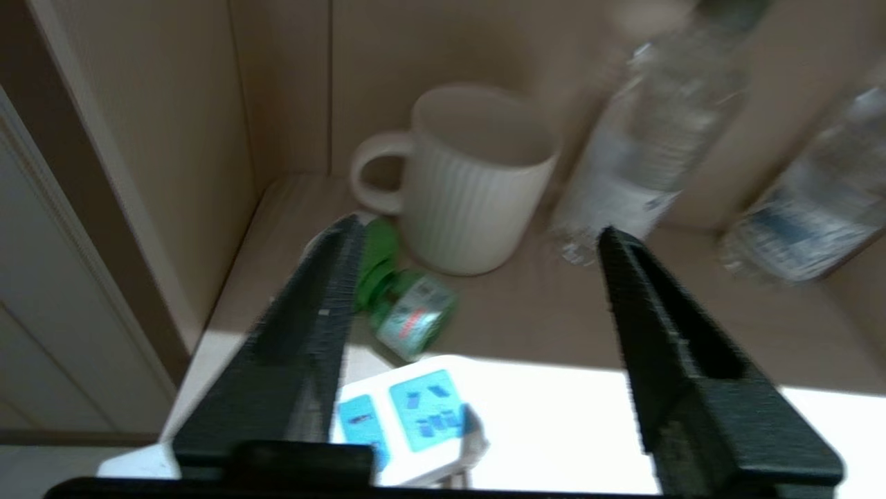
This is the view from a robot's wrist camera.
Input: For a 30 centimetres opening, is the white ribbed mug narrow enough? Answer yes or no.
Output: yes
